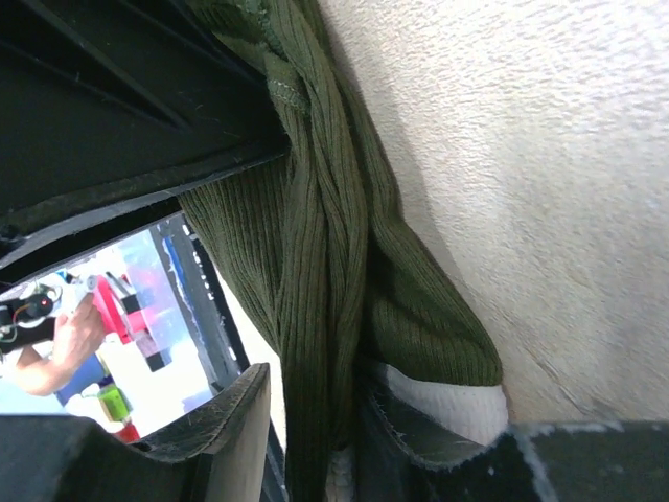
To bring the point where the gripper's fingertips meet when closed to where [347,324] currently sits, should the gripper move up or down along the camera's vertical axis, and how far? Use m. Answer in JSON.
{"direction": "up", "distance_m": 0.020}

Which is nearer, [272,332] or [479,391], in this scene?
[479,391]

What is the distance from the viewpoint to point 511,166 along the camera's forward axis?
3.01 inches

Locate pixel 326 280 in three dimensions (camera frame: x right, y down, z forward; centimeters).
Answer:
(-0.2, 0.7, 10.9)

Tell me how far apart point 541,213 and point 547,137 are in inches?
0.49

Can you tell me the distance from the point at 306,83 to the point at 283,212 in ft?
0.110

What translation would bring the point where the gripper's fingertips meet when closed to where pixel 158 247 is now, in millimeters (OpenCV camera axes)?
(-136, -41, 222)

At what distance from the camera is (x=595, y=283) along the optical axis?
0.072m

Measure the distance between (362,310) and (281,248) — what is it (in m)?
0.028

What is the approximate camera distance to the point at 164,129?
0.090m

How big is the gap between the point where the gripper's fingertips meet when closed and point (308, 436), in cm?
3.4

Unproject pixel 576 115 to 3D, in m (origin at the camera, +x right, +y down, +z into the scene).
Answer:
(0.034, -0.019, 0.065)

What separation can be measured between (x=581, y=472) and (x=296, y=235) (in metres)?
0.082

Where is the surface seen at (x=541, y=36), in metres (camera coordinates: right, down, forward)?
(0.029, -0.030, 0.065)

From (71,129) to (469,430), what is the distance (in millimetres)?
100

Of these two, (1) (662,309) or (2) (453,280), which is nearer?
(1) (662,309)

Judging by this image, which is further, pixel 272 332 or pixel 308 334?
pixel 272 332

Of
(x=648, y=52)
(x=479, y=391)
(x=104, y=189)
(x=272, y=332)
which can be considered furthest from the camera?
(x=272, y=332)

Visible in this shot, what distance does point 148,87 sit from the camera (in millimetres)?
90

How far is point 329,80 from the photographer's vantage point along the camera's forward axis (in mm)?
97

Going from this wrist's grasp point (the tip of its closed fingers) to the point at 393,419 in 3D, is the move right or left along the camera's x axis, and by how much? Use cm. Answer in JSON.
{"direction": "right", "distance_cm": 2.1}

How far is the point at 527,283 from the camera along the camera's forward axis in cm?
8.3

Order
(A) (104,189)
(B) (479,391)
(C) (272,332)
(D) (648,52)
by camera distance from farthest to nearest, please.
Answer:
1. (C) (272,332)
2. (B) (479,391)
3. (A) (104,189)
4. (D) (648,52)

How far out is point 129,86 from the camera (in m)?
0.086

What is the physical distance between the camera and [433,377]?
0.342ft

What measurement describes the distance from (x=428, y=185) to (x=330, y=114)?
0.026 m

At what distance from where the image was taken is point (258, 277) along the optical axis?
0.416ft
